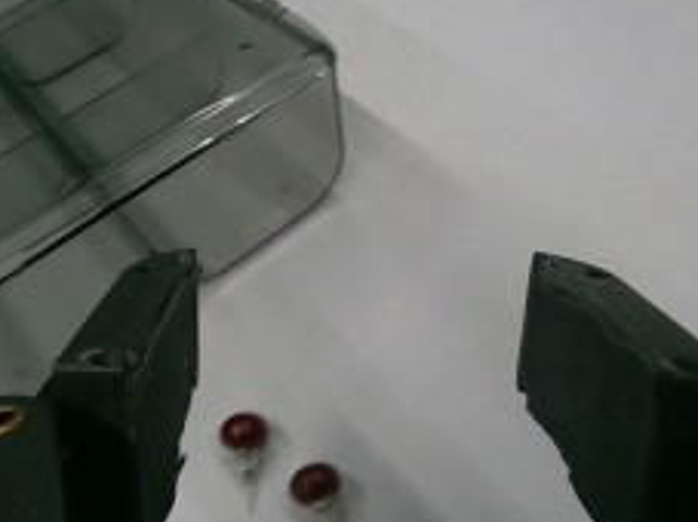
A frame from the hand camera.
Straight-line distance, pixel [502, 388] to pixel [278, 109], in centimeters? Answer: 8 centimeters
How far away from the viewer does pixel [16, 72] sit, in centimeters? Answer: 24 centimeters
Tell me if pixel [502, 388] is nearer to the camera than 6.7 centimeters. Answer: No
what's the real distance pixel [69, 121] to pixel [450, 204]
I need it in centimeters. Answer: 13 centimeters
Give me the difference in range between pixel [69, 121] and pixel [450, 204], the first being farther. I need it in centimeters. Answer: 3 centimeters
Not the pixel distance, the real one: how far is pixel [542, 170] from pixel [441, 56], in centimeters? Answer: 6 centimeters
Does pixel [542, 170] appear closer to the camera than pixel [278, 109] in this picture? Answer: No
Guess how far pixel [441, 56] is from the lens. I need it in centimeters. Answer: 23 centimeters
